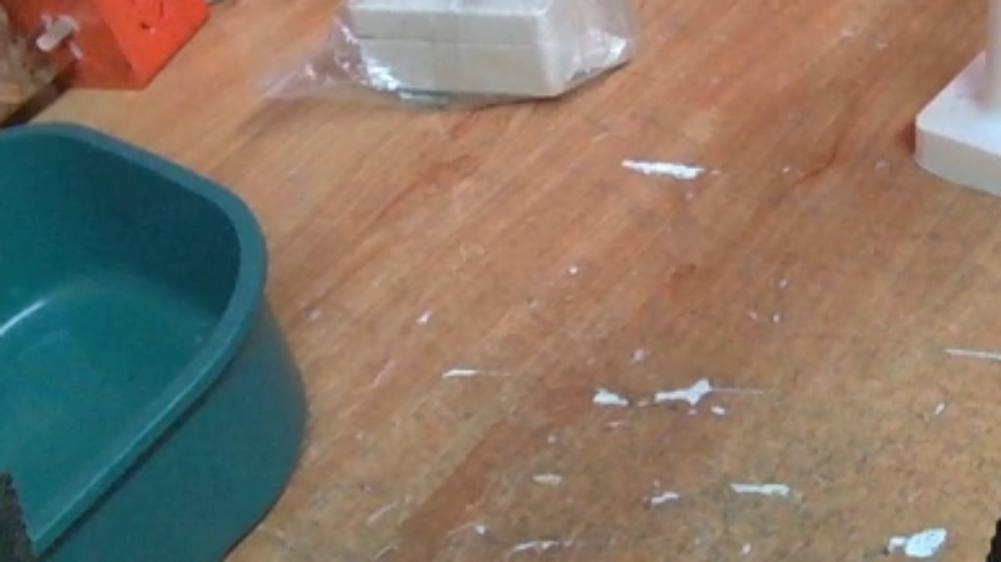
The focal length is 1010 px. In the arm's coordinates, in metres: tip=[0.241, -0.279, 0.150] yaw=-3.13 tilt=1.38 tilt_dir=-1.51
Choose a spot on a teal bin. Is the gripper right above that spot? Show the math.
Teal bin: at (45, 309)
Spot straight below the gripper: below the image
Gap right in the image ≈ -0.190 m
Gap up in the image ≈ 0.183 m
Image right, in the arm's axes = (cos(yaw), sin(yaw)) = (cos(-3.13), sin(-3.13)) = (-1.000, -0.012)
Image up, in the arm's axes = (-sin(yaw), cos(yaw)) = (0.012, -1.000)
Move = gap right * image right + gap up * image up = -0.190 * (-1.000, -0.012) + 0.183 * (0.012, -1.000) = (0.192, -0.181) m
Target = tip + move = (0.241, -0.279) + (0.192, -0.181) = (0.433, -0.460) m
Length of the move = sqrt(0.192^2 + (-0.181)^2) = 0.264 m
Lined up (within 0.02 m)? 0.264 >= 0.02, so no
